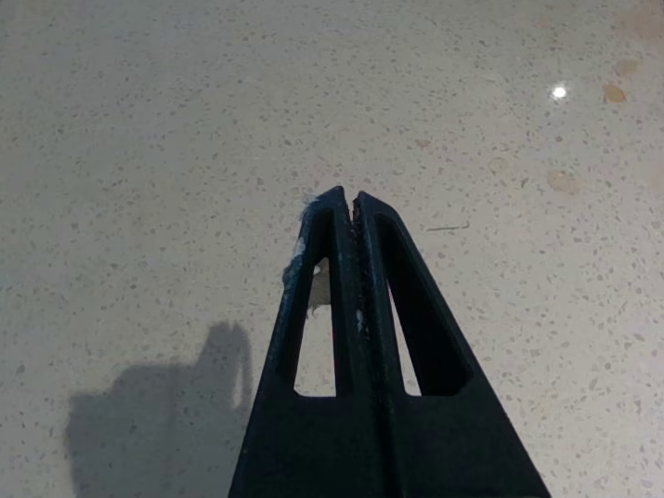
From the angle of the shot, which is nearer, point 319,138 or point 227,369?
point 227,369

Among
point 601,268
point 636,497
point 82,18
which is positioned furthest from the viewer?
point 82,18

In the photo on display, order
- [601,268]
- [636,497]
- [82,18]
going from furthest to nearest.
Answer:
[82,18]
[601,268]
[636,497]

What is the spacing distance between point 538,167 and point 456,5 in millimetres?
139

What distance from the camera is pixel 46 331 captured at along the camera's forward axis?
1.081 ft

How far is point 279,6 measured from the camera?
0.42 metres

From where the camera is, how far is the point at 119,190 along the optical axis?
1.188 ft

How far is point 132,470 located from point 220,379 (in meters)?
0.06

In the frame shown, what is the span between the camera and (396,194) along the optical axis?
370mm

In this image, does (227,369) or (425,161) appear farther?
(425,161)

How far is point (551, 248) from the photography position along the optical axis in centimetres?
35.8

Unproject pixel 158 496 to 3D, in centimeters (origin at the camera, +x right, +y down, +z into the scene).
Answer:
(-8.9, 12.6, 30.0)

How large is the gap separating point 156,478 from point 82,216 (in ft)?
0.52

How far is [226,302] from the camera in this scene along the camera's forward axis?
0.34 meters

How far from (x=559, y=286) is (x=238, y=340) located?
0.18 metres

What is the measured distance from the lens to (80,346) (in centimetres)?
32.7

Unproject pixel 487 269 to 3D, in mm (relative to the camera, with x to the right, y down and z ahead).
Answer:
(88, 12, 351)

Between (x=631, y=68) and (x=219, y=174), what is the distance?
28.4 centimetres

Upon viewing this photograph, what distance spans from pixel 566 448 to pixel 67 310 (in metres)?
0.28

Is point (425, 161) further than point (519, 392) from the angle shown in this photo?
Yes

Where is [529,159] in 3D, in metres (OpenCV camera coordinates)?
(0.122, -0.056, 0.381)

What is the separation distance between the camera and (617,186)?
37.6 cm

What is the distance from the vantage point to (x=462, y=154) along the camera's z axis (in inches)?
14.96
